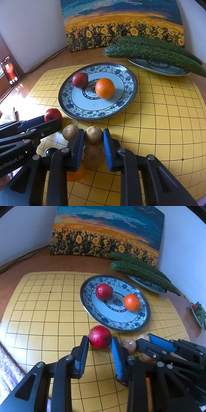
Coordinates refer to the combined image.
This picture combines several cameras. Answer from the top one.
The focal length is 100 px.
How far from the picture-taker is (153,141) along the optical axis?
0.111 m

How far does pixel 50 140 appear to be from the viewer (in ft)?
0.444

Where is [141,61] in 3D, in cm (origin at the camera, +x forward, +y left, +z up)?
(21.1, -9.5, 10.1)

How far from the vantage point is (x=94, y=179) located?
0.093 metres

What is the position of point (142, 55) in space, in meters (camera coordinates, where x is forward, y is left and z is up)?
(0.168, -0.081, 0.096)

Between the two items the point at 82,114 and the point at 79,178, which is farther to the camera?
the point at 82,114

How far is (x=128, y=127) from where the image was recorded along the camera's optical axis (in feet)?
0.430

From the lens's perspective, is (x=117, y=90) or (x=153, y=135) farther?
(x=117, y=90)

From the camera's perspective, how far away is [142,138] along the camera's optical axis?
11.7cm

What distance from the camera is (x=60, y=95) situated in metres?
0.174

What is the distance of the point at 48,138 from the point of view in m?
0.137

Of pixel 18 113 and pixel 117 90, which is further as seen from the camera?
pixel 18 113

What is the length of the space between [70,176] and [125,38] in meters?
0.332

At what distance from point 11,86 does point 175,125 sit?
643 mm

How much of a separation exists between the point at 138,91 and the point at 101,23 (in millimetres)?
306

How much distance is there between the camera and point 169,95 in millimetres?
149

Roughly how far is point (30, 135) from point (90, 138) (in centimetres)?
7.1
